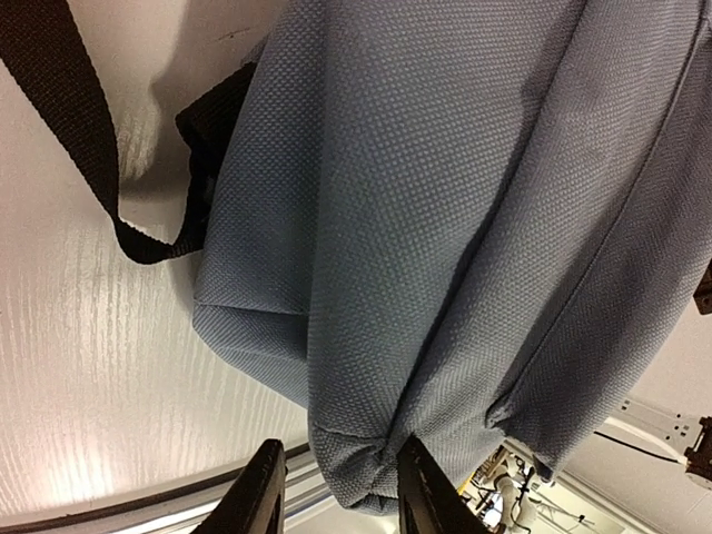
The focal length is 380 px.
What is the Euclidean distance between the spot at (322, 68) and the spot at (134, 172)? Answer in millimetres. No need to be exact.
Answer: 68 mm
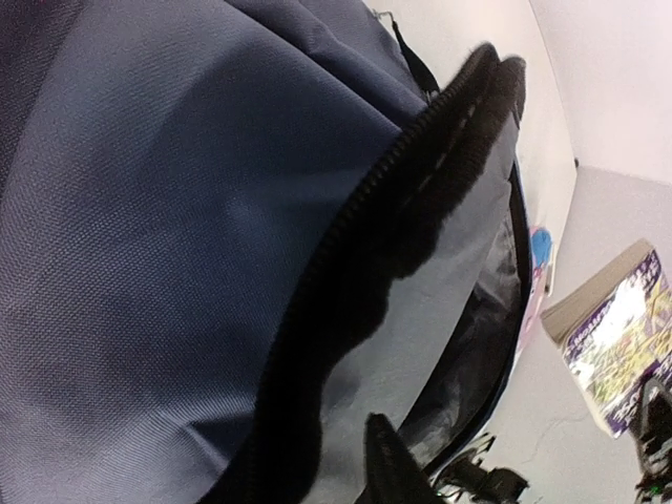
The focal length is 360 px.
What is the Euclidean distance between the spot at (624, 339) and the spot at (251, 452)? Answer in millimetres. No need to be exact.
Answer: 356 mm
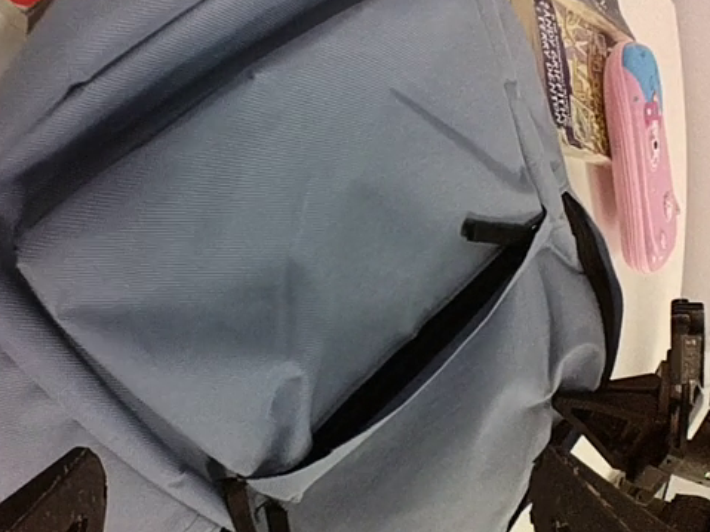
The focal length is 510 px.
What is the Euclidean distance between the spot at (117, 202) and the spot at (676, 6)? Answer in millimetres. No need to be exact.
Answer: 895 mm
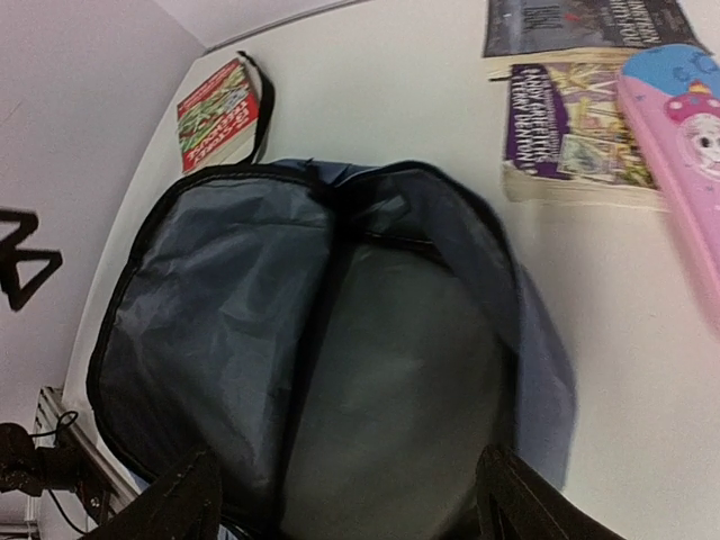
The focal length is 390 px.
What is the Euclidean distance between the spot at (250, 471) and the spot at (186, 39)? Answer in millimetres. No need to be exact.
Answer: 795 mm
